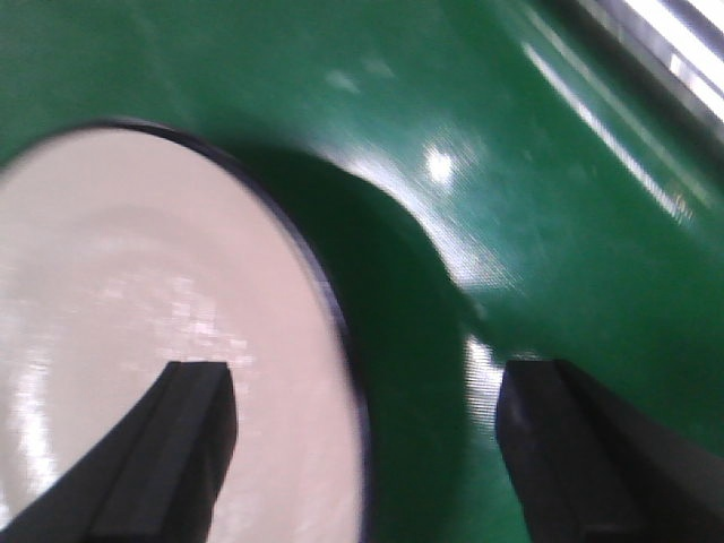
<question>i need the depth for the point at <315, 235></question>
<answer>Depth: 20.1 cm.</answer>
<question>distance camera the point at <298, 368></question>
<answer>It's about 18.1 cm away.</answer>
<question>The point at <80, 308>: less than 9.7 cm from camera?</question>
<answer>No.</answer>
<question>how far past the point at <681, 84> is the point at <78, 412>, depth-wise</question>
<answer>Looks like 9.7 cm.</answer>
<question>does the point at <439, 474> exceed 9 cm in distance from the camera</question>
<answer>Yes.</answer>
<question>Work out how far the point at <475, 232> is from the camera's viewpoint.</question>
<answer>Somewhere near 18.5 cm.</answer>
